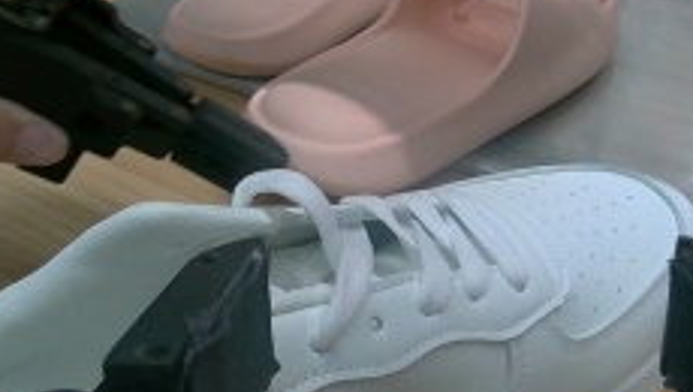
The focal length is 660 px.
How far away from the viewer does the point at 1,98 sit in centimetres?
20.8

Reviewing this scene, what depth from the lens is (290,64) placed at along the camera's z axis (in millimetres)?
363

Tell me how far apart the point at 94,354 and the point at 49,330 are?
0.047ft

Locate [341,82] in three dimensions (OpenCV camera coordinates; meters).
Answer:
(-0.001, -0.054, 0.321)

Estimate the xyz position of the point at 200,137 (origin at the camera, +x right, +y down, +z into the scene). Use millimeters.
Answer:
(-53, -21, 249)

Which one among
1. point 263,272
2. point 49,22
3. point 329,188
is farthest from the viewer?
point 329,188

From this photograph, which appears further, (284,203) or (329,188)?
(329,188)

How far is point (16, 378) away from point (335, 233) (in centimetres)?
9.5

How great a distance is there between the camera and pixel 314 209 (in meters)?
0.17

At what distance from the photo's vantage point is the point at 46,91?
0.693 ft

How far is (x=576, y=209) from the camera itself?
0.677ft

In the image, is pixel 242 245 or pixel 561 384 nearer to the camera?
pixel 242 245

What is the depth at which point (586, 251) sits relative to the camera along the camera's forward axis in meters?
0.19

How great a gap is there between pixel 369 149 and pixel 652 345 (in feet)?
0.47

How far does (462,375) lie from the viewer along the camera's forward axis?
0.526 ft

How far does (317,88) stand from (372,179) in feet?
0.19

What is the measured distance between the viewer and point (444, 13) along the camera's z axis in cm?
36.3

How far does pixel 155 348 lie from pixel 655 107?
335 mm

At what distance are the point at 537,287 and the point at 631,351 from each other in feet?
0.14

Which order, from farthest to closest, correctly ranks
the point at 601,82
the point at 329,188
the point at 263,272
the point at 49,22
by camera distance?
the point at 601,82 → the point at 329,188 → the point at 49,22 → the point at 263,272

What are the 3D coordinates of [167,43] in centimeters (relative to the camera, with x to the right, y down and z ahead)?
(-9.8, -8.4, 38.4)

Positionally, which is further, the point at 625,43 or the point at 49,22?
the point at 625,43

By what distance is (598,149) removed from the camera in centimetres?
31.8
